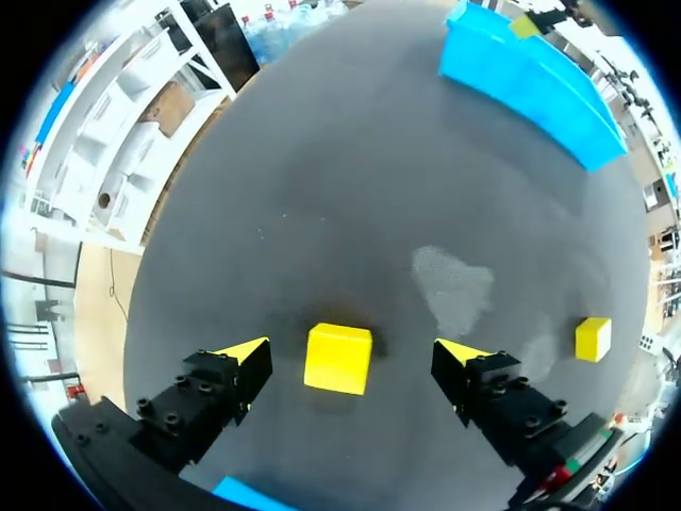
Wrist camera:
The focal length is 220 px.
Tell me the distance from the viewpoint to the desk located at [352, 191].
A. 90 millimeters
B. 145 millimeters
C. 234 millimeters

B

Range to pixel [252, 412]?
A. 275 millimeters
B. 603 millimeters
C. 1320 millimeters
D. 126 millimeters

D

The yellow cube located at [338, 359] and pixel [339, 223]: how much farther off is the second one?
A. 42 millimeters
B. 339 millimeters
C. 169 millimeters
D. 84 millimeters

A

